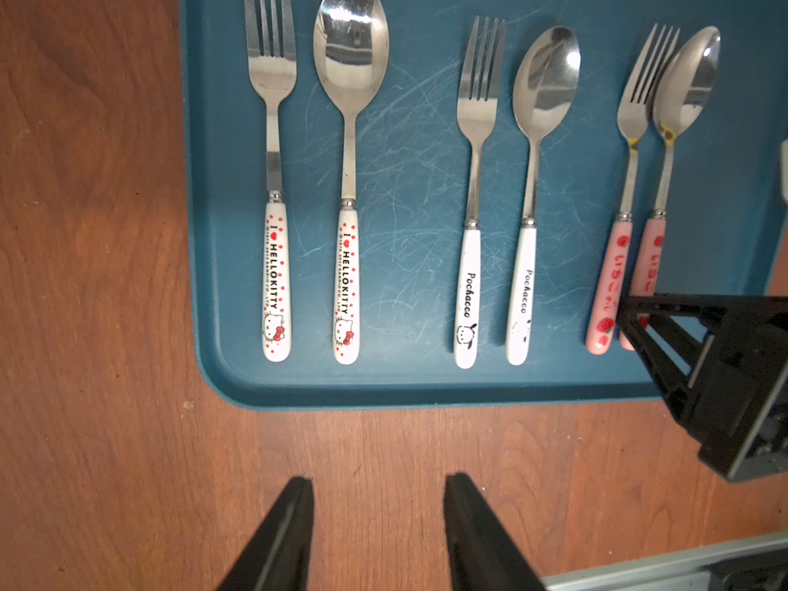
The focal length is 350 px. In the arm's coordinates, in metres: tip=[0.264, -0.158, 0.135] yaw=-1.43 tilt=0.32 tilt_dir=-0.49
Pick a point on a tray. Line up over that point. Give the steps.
Tray: at (771, 6)
Spot straight below the gripper: (349, 335)
Error right in the image ≈ 0.261 m
Error up in the image ≈ 0.177 m
Image right, in the arm's axes = (cos(yaw), sin(yaw)) = (cos(-1.43), sin(-1.43)) = (0.140, -0.990)
Image up, in the arm's axes = (-sin(yaw), cos(yaw)) = (0.990, 0.140)
Move = error right * image right + error up * image up = 0.261 * (0.140, -0.990) + 0.177 * (0.990, 0.140) = (0.212, -0.234) m
Target = tip + move = (0.264, -0.158) + (0.212, -0.234) = (0.476, -0.392) m
Length of the move = sqrt(0.212^2 + (-0.234)^2) = 0.316 m
Already lined up (within 0.02 m)? 0.316 >= 0.02, so no
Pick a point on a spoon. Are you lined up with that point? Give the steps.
Spoon: at (349, 30)
Spot straight below the gripper: (349, 335)
Error right in the image ≈ 0.003 m
Error up in the image ≈ 0.141 m
Image right, in the arm's axes = (cos(yaw), sin(yaw)) = (cos(-1.43), sin(-1.43)) = (0.140, -0.990)
Image up, in the arm's axes = (-sin(yaw), cos(yaw)) = (0.990, 0.140)
Move = error right * image right + error up * image up = 0.003 * (0.140, -0.990) + 0.141 * (0.990, 0.140) = (0.140, 0.017) m
Target = tip + move = (0.264, -0.158) + (0.140, 0.017) = (0.404, -0.141) m
Length of the move = sqrt(0.140^2 + 0.017^2) = 0.141 m
Lined up (within 0.02 m)? 0.141 >= 0.02, so no
